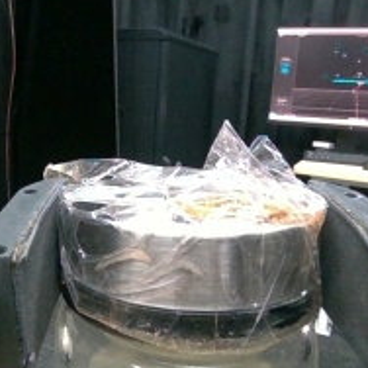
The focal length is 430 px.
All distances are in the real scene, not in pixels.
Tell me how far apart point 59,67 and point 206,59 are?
0.728 metres

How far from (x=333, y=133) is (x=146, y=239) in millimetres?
1796

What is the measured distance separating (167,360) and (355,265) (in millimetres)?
41

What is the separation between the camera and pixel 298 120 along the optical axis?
65.57 inches

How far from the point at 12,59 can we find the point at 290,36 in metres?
1.009

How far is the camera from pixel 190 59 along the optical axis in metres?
1.665

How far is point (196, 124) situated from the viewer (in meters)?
1.832

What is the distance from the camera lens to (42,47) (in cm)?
134.0

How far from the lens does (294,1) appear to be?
1853mm

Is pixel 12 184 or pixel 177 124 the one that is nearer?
pixel 12 184

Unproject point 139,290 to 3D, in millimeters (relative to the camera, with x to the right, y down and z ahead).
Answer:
(-7, 16, 63)

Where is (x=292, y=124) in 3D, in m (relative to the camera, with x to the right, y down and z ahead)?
(0.414, -0.231, 1.677)

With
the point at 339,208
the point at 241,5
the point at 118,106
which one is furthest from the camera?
the point at 241,5

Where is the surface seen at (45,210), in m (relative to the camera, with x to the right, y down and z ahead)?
(-0.027, 0.005, 0.081)

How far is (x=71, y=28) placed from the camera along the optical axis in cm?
131.6

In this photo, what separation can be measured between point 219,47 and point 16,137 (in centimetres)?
107.0

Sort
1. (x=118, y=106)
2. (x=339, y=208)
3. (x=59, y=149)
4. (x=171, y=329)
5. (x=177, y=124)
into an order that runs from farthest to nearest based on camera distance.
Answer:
1. (x=177, y=124)
2. (x=118, y=106)
3. (x=59, y=149)
4. (x=339, y=208)
5. (x=171, y=329)

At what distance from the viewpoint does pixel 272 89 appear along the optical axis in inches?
65.85

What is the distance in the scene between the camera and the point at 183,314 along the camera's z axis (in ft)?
0.206

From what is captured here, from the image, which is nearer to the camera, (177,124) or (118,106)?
(118,106)

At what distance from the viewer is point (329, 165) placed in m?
1.413

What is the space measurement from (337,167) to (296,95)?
15.25 inches

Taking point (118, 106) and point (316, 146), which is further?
point (316, 146)
